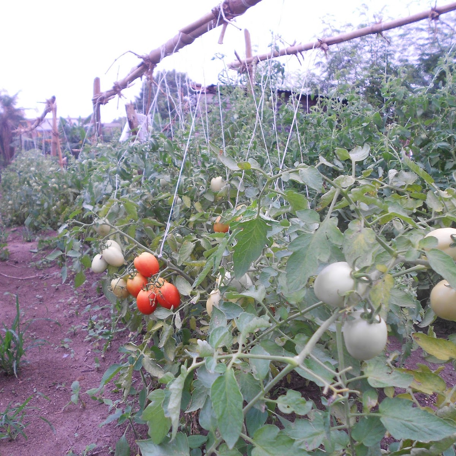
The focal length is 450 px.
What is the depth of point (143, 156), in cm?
169.6
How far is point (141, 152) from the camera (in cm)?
167.4
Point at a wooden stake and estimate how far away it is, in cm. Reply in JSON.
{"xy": [56, 136], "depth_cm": 463.2}
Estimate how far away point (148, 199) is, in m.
1.513
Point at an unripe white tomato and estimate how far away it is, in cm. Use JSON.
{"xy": [364, 336], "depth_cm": 64.7}
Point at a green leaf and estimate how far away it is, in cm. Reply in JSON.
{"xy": [413, 421], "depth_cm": 64.8}
